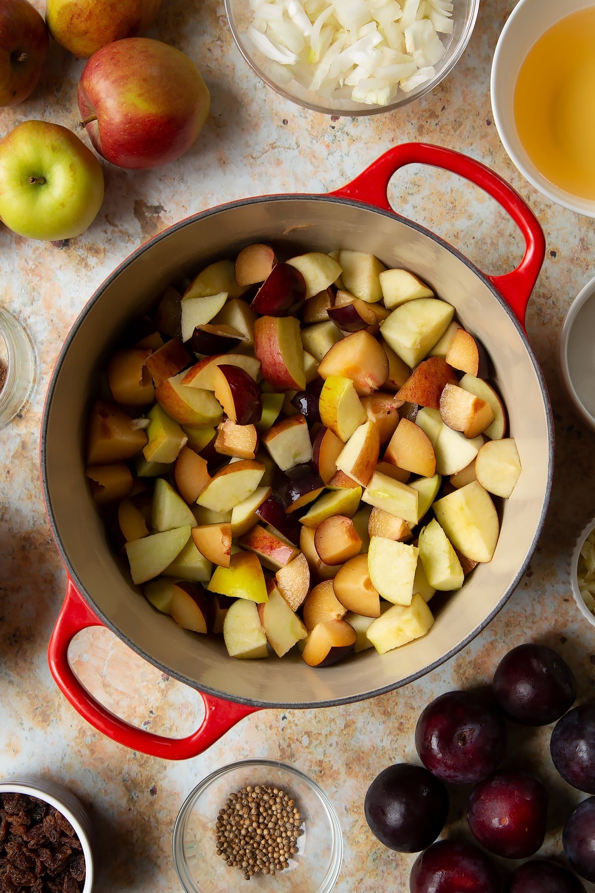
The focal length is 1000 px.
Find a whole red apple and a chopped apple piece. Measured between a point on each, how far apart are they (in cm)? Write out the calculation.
Whole red apple: pixel (142, 102), depth: about 55.5 cm
Chopped apple piece: pixel (469, 522), depth: about 55.3 cm
Gap in the image plane: about 29.6 cm
Depth gap = 55.5 - 55.3 = 0.2 cm
Straight-line distance = sqrt(gap in the image plane^2 + depth gap^2) = sqrt(29.6^2 + 0.2^2) = 29.6 cm
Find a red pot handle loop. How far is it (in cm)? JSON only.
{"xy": [482, 178], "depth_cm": 52.2}
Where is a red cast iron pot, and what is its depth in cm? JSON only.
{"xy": [300, 233], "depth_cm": 57.0}
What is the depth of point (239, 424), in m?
0.56
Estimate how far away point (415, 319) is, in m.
0.56
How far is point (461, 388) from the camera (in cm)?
56.8
